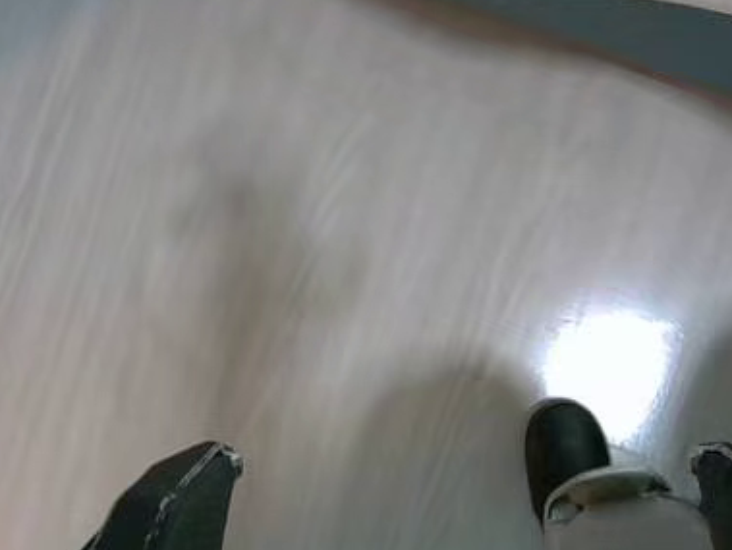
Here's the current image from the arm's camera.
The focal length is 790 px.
Point to a can. There isn't a can in this view.
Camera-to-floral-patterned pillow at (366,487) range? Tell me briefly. No floral-patterned pillow in view, so I can't say.
How far away from the viewer does the spot at pixel (296,255) sit? Tell me briefly. It's roughly 67.5 cm from the lens.
